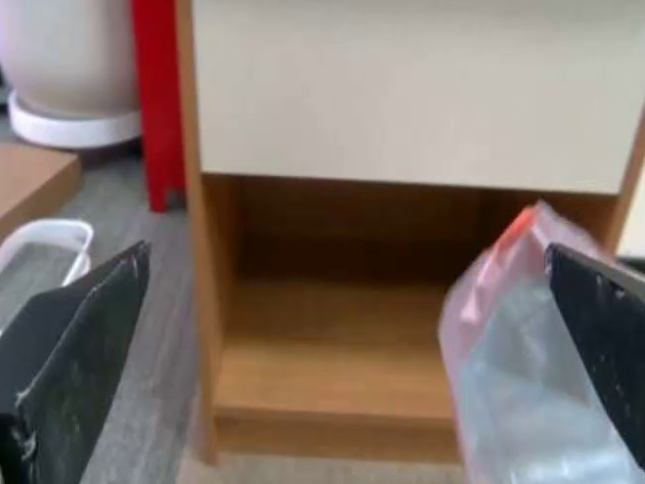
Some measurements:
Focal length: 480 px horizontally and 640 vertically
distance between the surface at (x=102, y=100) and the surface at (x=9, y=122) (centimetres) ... 40.2
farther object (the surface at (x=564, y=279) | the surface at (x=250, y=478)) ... surface at (x=250, y=478)
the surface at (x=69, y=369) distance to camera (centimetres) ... 8.6
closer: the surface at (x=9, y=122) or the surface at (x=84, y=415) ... surface at (x=84, y=415)
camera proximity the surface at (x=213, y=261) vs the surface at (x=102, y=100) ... surface at (x=213, y=261)
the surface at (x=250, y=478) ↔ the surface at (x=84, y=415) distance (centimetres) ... 47.4
